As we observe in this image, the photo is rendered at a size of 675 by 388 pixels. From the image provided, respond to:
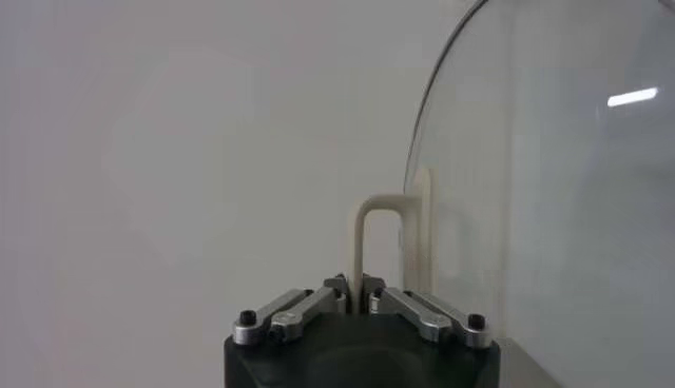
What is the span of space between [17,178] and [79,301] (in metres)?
0.240

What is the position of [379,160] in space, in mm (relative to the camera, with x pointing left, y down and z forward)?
(-66, -57, 574)

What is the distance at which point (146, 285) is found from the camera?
1.974 ft

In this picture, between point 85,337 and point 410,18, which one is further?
point 85,337

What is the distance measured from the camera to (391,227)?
0.580 m

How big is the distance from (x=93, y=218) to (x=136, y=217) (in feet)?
0.260

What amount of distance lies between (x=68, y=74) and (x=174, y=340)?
1.624 feet

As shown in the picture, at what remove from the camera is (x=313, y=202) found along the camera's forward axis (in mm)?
582

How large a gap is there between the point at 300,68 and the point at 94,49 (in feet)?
1.169

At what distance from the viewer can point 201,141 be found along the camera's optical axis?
0.584 m

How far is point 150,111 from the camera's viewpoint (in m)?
0.588

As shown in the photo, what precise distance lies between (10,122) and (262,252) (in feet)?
1.621

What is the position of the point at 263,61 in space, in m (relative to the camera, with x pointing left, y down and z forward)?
(0.126, -0.221, 0.573)

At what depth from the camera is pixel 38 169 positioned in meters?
0.600

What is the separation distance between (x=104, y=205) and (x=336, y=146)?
0.416 metres

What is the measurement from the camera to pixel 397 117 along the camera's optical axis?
0.569 meters

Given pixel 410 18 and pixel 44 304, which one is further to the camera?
pixel 44 304

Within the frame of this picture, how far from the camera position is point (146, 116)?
588 millimetres

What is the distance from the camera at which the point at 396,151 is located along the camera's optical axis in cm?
57.2

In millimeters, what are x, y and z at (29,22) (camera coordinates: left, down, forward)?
(527, -293, 586)
